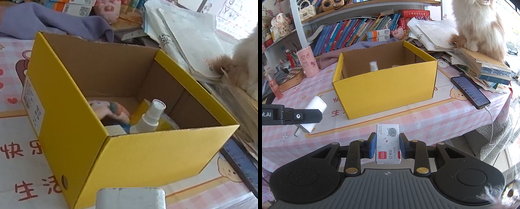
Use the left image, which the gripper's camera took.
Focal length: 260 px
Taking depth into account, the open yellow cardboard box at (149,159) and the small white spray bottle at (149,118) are 47 millimeters apart.
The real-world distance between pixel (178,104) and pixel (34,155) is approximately 256 millimeters.
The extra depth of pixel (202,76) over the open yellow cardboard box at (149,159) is 379 millimeters.
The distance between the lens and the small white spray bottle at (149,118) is 297 millimeters.
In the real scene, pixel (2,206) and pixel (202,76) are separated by 559 millimeters, point to point.
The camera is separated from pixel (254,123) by 555 millimeters.
